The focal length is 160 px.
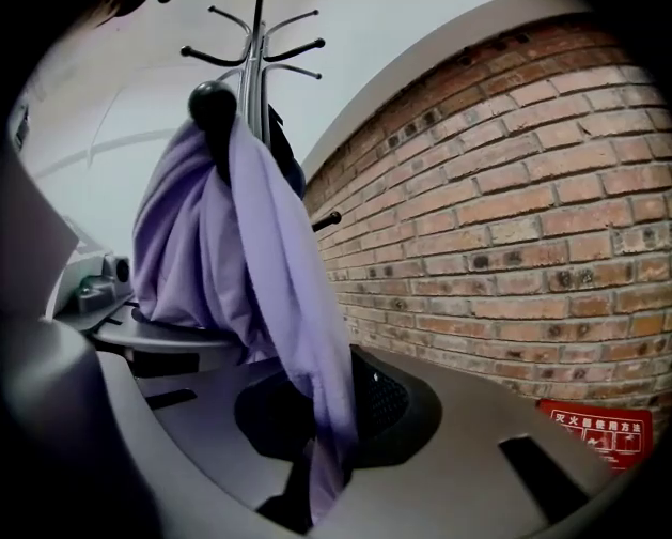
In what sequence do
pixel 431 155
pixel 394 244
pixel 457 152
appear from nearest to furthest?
pixel 457 152 → pixel 431 155 → pixel 394 244

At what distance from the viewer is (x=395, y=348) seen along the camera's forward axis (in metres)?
0.562

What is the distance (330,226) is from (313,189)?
0.853ft

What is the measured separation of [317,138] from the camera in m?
0.479

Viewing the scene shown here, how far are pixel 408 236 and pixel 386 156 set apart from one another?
0.900 feet

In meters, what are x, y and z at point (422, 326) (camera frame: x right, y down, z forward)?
(0.272, 0.182, 0.458)

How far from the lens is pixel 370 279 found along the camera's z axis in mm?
615

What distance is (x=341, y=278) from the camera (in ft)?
2.530

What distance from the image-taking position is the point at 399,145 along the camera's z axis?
400 millimetres

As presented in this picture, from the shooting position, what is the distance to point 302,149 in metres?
0.572

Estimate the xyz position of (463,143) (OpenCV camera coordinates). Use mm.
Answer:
(303, -301, 263)

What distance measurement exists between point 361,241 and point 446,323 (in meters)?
0.407

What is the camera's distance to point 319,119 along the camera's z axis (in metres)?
0.445

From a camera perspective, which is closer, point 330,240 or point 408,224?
point 408,224

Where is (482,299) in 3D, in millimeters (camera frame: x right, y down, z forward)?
(354, 75, 307)

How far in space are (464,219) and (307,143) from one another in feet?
1.998

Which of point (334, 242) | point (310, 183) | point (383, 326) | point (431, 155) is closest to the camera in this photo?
point (431, 155)

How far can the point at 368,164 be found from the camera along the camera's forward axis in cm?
51.1

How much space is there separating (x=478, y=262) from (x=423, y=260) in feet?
0.484

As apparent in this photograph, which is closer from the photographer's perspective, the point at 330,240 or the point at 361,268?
the point at 361,268

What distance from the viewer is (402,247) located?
0.477 m

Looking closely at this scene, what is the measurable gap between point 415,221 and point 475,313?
29.8 centimetres
